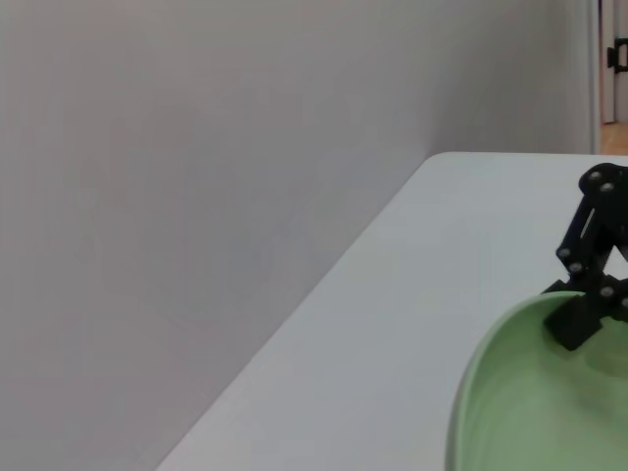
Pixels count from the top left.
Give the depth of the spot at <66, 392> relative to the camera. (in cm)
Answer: 48.6 cm
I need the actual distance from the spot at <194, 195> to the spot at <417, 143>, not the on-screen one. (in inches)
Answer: 17.2 in
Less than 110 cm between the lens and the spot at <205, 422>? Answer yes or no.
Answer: Yes
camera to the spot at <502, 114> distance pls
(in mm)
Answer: 1133 mm
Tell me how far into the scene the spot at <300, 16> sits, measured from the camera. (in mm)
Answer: 658 mm
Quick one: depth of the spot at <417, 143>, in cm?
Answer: 89.6 cm
